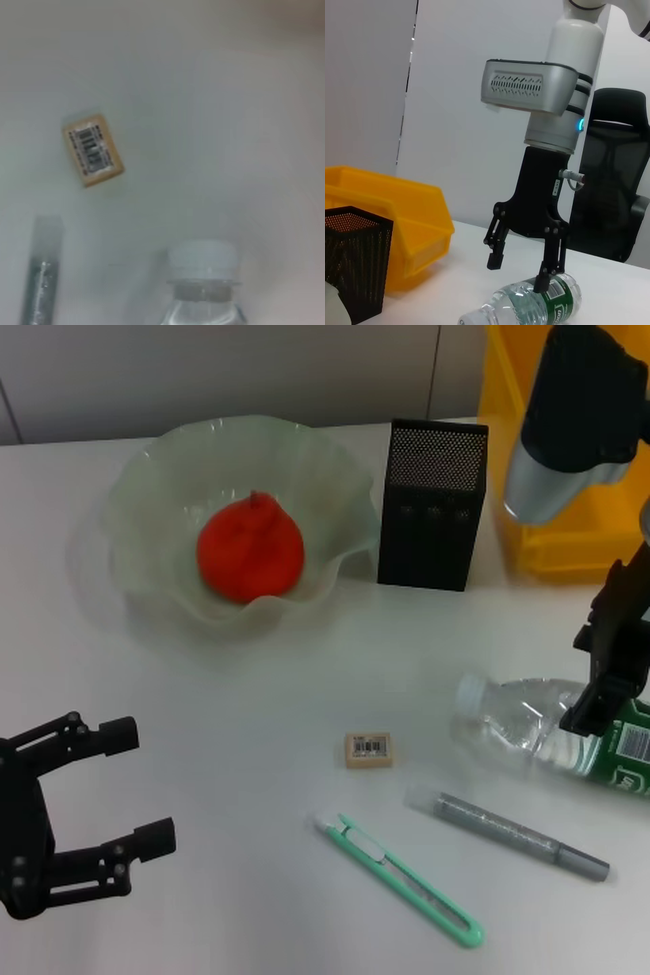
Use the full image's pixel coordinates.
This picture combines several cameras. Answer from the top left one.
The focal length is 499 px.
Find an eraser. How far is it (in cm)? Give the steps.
Pixel: (93, 151)
Opposite edges: (80, 119), (104, 180)
Size in pixels = √((104 − 80)² + (180 − 119)²) = 66 px
True size ≈ 3.2 cm
Depth = focal length × true size / size in pixels = 499 × 3.2 / 66 = 24.2 cm
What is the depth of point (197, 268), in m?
0.248
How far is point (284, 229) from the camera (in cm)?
25.1
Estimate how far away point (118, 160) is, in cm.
24.4
